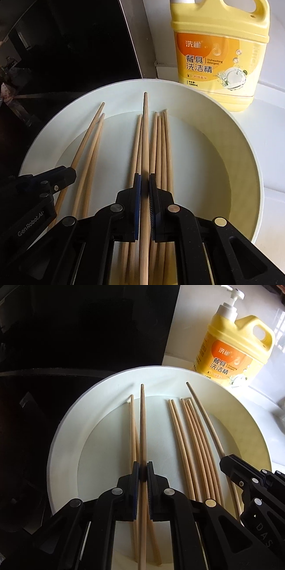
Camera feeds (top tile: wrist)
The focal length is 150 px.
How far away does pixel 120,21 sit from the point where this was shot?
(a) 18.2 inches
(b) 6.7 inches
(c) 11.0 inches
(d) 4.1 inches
b

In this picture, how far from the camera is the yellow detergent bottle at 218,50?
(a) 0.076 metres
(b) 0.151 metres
b

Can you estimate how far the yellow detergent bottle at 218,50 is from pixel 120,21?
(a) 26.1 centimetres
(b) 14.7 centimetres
b

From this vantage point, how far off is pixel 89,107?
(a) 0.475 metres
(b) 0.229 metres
b

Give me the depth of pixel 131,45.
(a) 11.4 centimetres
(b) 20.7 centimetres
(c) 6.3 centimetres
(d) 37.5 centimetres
b

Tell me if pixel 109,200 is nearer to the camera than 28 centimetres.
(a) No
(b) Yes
b

